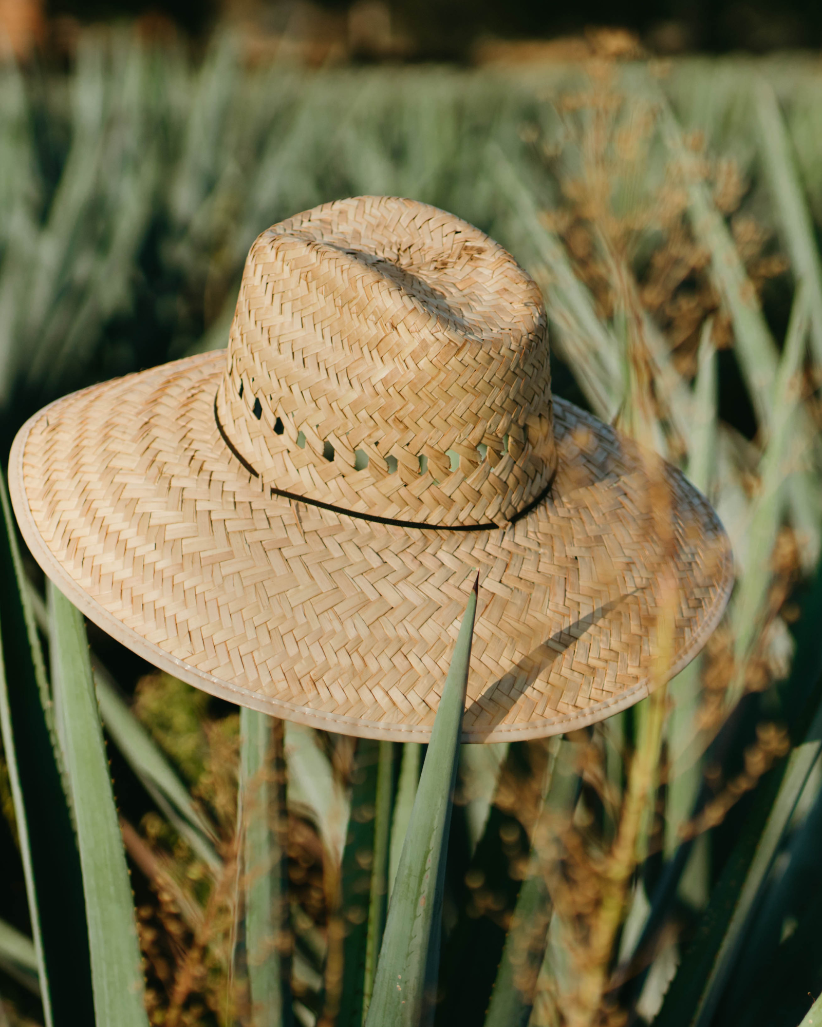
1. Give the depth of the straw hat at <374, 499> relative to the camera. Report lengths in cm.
65
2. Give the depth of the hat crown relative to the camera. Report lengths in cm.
63
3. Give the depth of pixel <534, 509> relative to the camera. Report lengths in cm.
70
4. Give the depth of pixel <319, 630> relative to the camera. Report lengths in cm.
60
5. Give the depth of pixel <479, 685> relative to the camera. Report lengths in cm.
61
